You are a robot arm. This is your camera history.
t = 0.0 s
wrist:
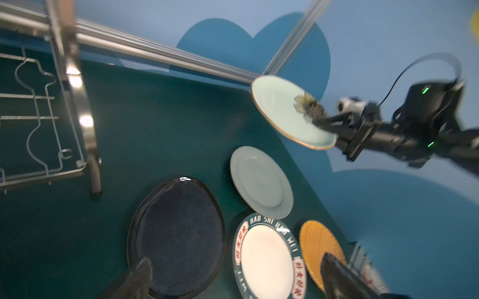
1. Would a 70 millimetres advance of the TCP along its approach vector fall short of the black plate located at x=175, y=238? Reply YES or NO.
YES
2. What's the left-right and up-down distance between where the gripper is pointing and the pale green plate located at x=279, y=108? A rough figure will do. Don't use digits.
right ninety-four millimetres and up thirty millimetres
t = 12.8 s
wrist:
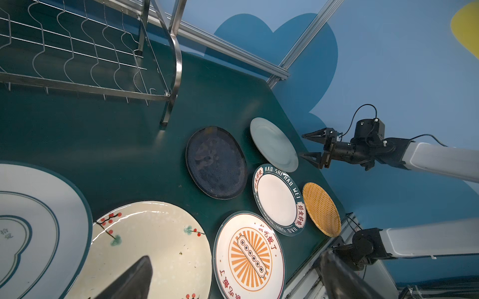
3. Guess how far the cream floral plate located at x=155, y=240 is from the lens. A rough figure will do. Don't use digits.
two hundred sixty-three millimetres
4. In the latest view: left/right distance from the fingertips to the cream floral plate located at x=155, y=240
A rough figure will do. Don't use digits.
left one hundred twenty-three millimetres
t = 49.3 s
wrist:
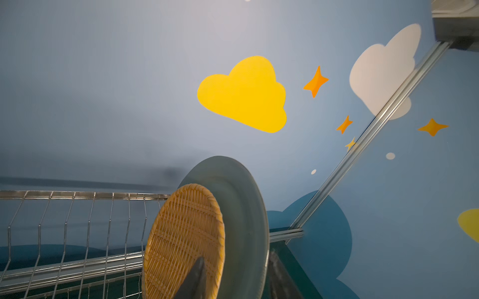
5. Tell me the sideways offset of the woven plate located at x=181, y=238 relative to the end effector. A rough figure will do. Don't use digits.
left sixty-eight millimetres
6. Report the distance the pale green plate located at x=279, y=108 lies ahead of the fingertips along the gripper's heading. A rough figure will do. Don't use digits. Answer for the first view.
two hundred ninety-two millimetres
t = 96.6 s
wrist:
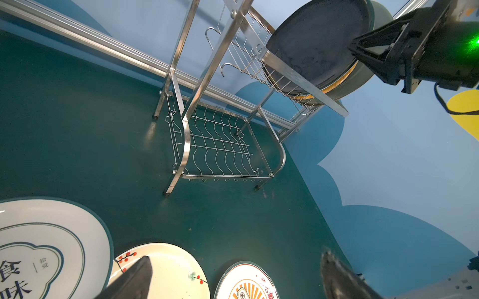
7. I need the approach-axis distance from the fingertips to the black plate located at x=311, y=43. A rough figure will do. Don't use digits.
three hundred fifty-one millimetres
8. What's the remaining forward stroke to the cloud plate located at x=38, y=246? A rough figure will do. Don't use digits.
ninety-seven millimetres
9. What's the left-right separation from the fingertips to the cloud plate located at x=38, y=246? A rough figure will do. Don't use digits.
left two hundred sixty-three millimetres
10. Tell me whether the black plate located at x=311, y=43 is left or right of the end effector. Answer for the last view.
right
